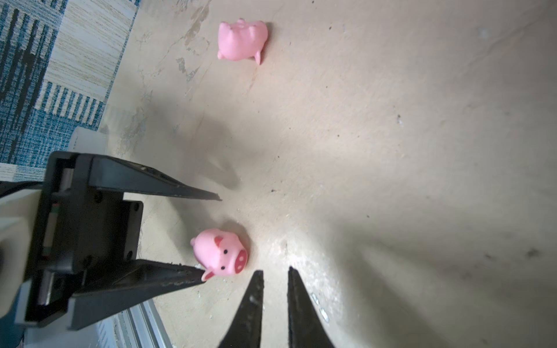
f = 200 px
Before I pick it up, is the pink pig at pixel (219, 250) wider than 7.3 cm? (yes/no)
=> no
